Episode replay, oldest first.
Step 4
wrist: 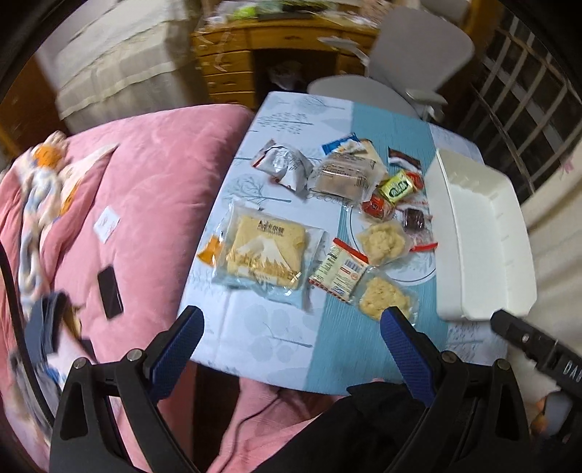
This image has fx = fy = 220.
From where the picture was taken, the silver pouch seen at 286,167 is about 36 cm away.
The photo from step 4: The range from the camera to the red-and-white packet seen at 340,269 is 33 cm.
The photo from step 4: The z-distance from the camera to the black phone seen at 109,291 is 47 cm.
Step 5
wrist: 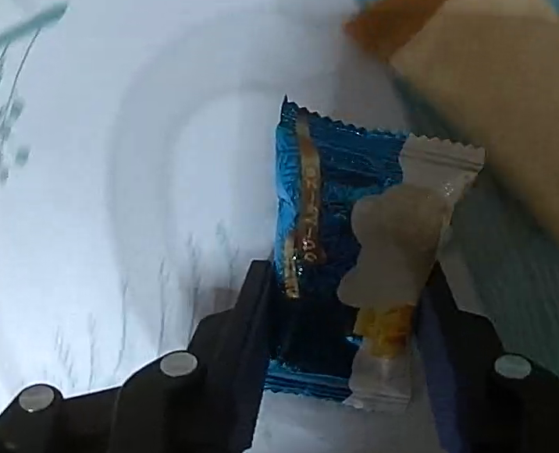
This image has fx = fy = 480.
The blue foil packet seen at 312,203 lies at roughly 10 cm from the camera.
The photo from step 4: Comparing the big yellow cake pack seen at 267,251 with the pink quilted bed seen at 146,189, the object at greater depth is the pink quilted bed.
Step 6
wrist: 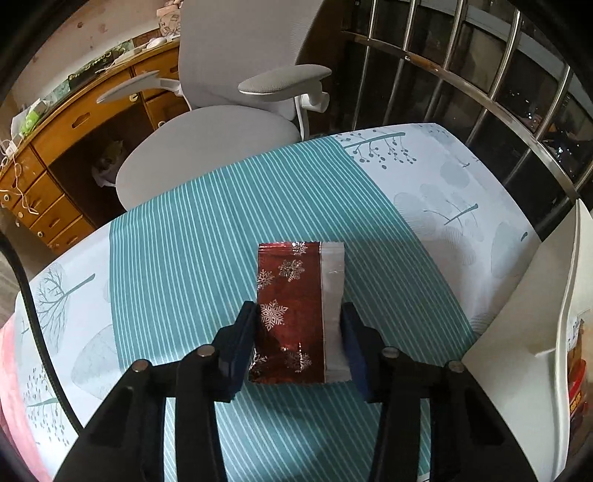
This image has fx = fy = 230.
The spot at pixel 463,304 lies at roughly 13 cm from the camera.
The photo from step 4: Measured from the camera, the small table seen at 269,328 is 32 cm away.
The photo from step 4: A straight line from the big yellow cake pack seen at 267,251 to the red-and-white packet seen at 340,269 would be 11 cm long.
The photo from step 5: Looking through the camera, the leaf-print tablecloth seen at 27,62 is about 13 cm away.
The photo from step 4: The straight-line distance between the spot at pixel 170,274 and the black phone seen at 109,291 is 22 cm.
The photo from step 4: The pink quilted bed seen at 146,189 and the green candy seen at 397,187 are 66 cm apart.
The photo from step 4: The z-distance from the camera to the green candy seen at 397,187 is 37 cm.
